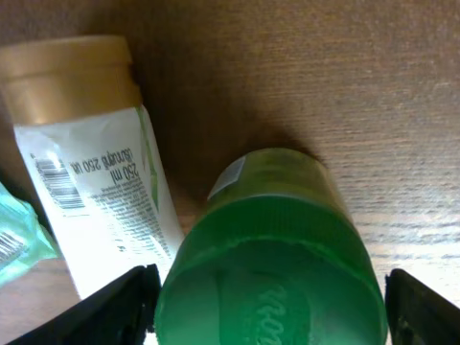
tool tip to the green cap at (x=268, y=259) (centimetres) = 2
